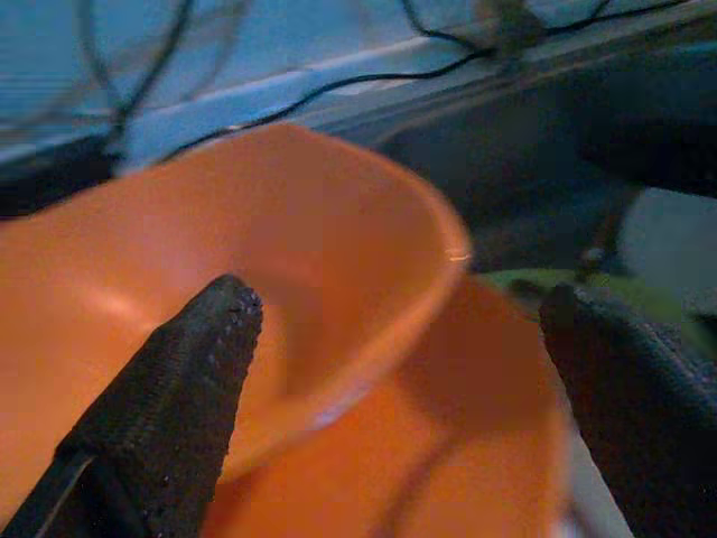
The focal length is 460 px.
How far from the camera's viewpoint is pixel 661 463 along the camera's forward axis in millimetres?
65

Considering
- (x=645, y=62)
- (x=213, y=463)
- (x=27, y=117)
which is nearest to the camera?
(x=213, y=463)

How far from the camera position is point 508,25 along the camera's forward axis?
433mm

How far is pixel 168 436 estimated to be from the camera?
0.206 feet

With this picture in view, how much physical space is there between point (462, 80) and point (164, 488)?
0.473 meters

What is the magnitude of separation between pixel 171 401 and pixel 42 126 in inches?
16.17

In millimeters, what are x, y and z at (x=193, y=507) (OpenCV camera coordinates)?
(-25, 34, 67)

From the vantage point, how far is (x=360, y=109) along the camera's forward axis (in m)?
0.428

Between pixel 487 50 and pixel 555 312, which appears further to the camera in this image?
pixel 487 50

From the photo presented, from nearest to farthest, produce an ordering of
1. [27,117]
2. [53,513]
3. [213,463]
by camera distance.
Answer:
1. [53,513]
2. [213,463]
3. [27,117]

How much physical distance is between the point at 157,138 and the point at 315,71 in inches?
6.40

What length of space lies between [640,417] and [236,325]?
0.228 ft

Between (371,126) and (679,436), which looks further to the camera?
(371,126)

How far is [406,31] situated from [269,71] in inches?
5.78

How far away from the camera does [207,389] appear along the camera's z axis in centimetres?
7.3

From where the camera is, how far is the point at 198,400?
0.230 ft

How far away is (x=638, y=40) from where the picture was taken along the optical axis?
48.7cm

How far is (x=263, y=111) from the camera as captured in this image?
0.436m

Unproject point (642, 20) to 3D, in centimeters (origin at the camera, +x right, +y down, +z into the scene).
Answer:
(32.3, -29.5, 51.6)

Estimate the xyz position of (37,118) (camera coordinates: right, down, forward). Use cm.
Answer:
(-26.2, -12.9, 36.5)

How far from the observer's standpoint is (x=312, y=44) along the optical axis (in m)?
0.430

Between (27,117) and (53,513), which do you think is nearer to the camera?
(53,513)
